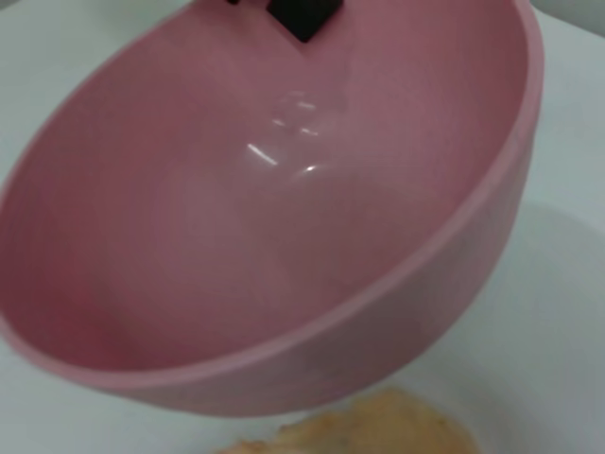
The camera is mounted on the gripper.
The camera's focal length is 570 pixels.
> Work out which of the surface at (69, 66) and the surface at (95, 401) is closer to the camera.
surface at (95, 401)
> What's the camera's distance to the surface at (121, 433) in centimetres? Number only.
25.2
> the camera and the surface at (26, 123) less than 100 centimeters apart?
yes
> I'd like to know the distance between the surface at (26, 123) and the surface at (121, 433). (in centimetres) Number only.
27.0
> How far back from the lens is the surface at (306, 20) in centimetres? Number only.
24.3
